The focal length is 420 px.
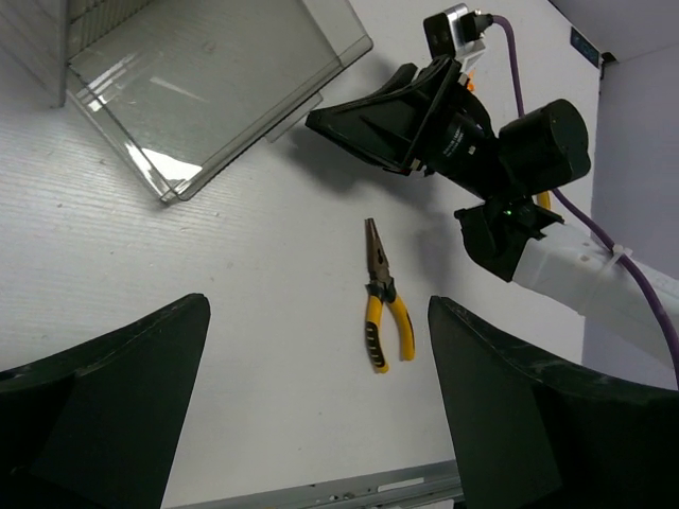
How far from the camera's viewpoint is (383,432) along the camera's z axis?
0.46 meters

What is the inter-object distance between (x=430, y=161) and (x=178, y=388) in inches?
12.35

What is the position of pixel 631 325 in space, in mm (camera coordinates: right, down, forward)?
(253, 56, 347)

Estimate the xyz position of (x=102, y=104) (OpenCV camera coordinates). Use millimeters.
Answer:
(-172, -116, 310)

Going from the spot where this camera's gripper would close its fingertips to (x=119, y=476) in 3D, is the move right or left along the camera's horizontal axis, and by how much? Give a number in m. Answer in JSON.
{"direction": "left", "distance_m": 0.041}

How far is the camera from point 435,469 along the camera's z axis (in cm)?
51.0

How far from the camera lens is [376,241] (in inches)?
17.53

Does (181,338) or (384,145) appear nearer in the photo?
(181,338)

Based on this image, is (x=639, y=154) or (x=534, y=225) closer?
(x=534, y=225)

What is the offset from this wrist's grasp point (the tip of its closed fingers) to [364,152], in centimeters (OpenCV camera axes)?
(3.4, -10.8, 20.8)

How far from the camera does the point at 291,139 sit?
1.310 ft

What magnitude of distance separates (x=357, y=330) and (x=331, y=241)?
3.90 inches

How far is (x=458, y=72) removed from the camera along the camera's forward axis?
349 millimetres

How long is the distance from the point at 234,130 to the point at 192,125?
0.04 meters

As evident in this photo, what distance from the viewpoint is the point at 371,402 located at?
0.45 meters

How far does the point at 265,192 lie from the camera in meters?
0.39

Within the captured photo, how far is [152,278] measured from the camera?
1.083ft

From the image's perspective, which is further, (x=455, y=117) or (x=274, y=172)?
(x=274, y=172)

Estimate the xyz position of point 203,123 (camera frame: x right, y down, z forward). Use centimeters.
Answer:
(-10.9, -11.5, 35.3)

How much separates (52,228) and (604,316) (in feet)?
1.49

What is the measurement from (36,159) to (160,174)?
8.3 cm

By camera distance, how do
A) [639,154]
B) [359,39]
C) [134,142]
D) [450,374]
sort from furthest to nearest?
1. [639,154]
2. [359,39]
3. [134,142]
4. [450,374]

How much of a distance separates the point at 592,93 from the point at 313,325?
2.264 ft

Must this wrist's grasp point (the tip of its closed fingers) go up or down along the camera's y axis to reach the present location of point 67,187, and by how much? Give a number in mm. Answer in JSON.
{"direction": "up", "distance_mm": 68}

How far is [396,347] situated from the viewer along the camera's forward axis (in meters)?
0.47

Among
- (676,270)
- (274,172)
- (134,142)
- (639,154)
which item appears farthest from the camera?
(639,154)

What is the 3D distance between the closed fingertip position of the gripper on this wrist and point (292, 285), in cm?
25.2
